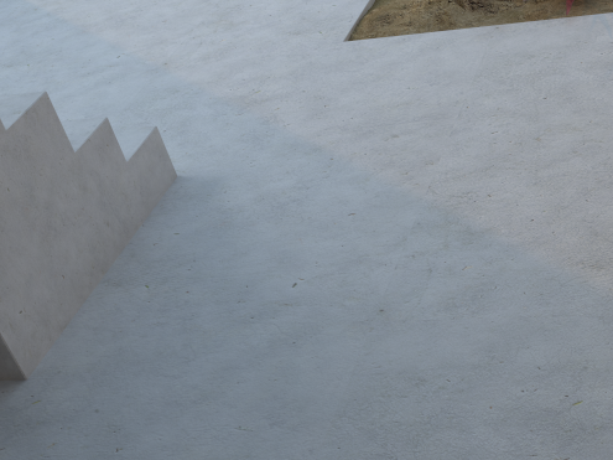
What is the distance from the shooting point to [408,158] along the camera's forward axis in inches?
126

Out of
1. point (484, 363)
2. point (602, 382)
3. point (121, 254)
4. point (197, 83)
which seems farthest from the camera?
point (197, 83)

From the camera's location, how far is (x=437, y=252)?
276 cm

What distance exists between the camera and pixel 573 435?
2.10 meters

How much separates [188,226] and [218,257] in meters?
0.23

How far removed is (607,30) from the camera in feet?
11.6

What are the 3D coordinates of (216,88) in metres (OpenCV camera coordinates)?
(-0.32, -0.50, 4.00)

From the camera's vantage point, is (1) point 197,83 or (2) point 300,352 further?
(1) point 197,83

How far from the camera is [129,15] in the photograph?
194 inches

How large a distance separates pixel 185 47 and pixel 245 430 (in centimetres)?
235

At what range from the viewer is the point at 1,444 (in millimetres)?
2614

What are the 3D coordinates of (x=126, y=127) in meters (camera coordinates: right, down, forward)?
(-0.62, -0.36, 3.93)

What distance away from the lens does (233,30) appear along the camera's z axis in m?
4.44

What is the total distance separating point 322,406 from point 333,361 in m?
0.15

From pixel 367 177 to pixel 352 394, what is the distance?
0.93 m

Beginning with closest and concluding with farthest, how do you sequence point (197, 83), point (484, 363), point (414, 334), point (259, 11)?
point (484, 363) < point (414, 334) < point (197, 83) < point (259, 11)

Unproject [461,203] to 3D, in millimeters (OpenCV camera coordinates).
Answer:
(415, -70, 2915)

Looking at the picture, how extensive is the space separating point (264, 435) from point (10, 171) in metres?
0.96

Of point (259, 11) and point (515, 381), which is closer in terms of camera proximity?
point (515, 381)

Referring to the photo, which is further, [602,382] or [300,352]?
[300,352]

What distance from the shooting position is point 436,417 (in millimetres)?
2257

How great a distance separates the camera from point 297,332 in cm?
264

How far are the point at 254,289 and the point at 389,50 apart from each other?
4.46 ft
